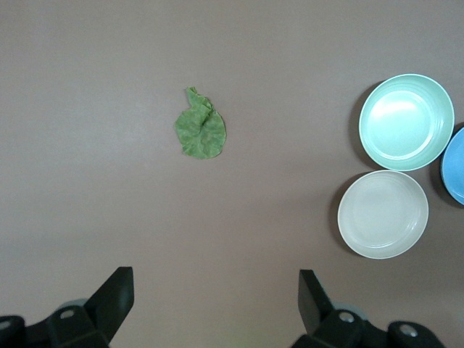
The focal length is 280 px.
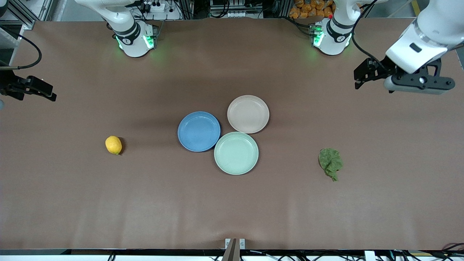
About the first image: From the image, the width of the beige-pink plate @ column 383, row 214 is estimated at 0.197 meters.
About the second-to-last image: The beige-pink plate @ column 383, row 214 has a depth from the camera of 0.617 meters.
